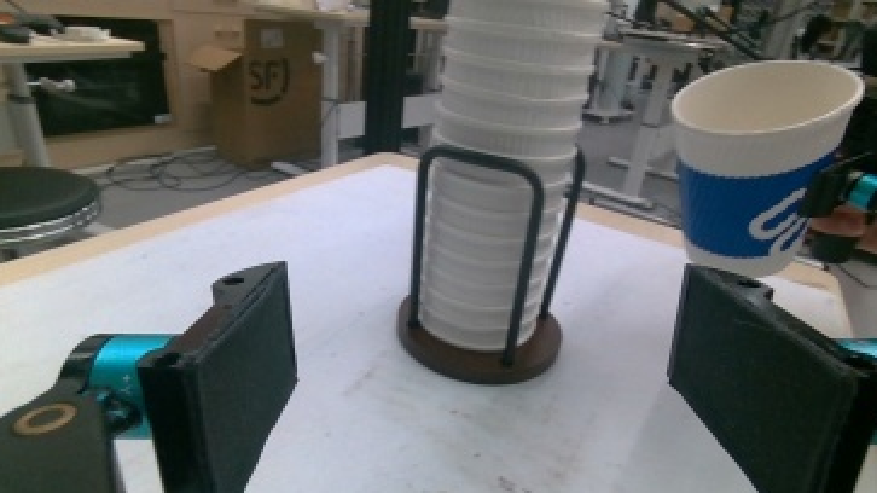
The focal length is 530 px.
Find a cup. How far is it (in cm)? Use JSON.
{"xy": [759, 114], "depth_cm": 26.9}
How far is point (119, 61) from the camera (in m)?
2.285
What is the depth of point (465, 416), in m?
0.279
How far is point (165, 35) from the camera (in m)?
2.402
